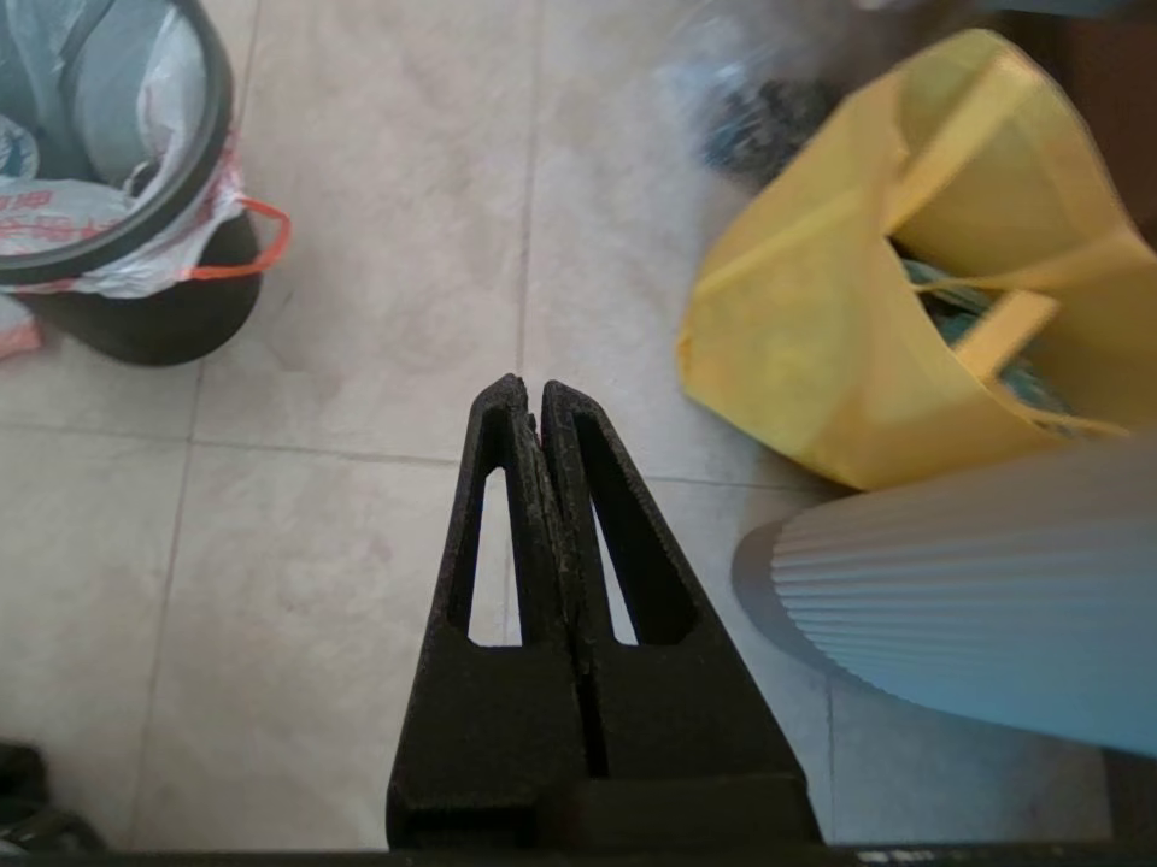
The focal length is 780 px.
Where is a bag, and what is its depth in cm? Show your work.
Pixel: (952, 170)
Edges: (777, 450), (1117, 196)
Apparent size = √((1117 - 777)² + (450 - 196)²) = 424 px
Real size ≈ 29.2 cm
Depth = focal length · real size / apparent size = 780 · 29.2 / 424 = 53.7 cm
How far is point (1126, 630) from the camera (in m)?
0.322
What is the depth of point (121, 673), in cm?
67.0
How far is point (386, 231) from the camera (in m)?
0.778
